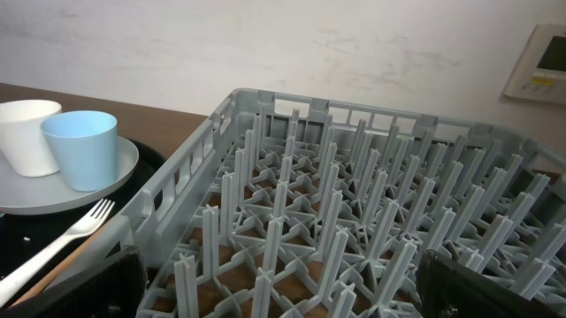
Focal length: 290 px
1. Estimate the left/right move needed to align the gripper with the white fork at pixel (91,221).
21.3 cm left.
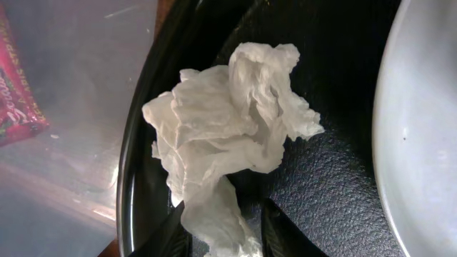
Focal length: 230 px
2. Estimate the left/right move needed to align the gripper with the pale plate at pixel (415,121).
6.2 cm right.
